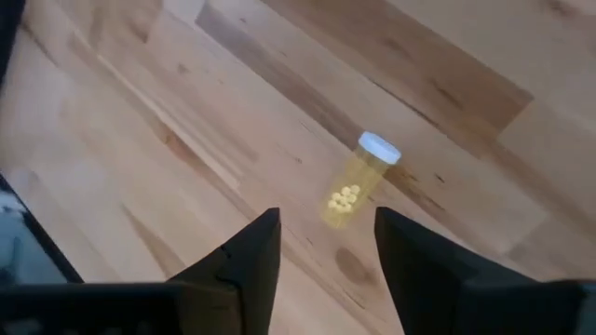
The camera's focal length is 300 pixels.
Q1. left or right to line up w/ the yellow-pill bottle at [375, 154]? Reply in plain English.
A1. In this image, the yellow-pill bottle at [375, 154] sits on the gripper's right.

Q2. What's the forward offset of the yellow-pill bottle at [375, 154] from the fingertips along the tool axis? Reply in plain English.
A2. The approach depth from the fingertips to the yellow-pill bottle at [375, 154] is about 8 cm.

